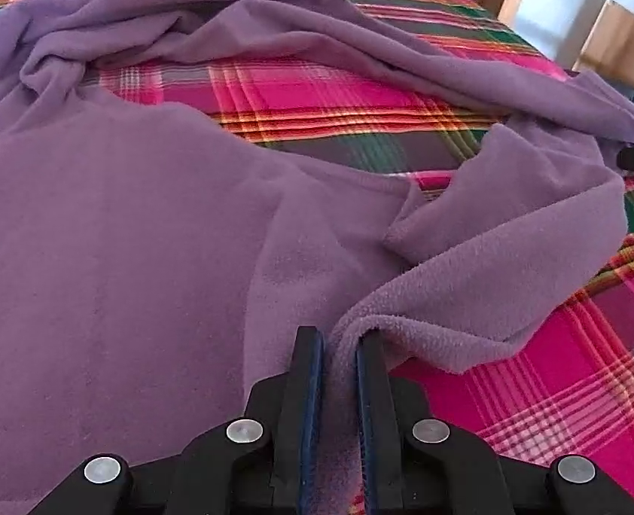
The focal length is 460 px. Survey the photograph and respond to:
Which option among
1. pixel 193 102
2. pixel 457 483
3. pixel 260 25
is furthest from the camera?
pixel 260 25

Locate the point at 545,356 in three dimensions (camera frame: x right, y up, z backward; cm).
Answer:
(10.4, -4.7, -19.2)

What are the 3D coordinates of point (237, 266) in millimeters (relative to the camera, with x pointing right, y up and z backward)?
(-32, -4, -188)

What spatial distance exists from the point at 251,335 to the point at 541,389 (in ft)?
0.411

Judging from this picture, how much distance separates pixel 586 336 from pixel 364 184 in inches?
5.45

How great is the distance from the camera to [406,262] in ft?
0.637

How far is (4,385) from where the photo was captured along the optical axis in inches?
5.25

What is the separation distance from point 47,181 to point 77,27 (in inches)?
4.81

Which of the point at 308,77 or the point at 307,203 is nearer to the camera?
the point at 307,203

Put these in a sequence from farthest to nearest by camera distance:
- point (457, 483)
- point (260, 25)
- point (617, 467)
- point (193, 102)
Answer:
point (260, 25) → point (193, 102) → point (617, 467) → point (457, 483)

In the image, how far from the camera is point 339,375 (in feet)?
0.396

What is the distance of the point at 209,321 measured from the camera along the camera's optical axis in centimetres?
17.0

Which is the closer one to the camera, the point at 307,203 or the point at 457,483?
the point at 457,483

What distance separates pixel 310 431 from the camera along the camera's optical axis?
0.085m

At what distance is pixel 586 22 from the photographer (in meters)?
1.062

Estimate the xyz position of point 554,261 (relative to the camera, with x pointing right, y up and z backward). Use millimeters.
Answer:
(87, -3, -155)

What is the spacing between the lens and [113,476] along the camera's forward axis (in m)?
0.068

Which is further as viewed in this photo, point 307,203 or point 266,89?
point 266,89

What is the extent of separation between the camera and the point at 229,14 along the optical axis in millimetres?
286

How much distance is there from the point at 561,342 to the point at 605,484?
0.507 ft

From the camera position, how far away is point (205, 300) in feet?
0.573

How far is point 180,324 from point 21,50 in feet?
0.704

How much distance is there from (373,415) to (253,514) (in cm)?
3.1
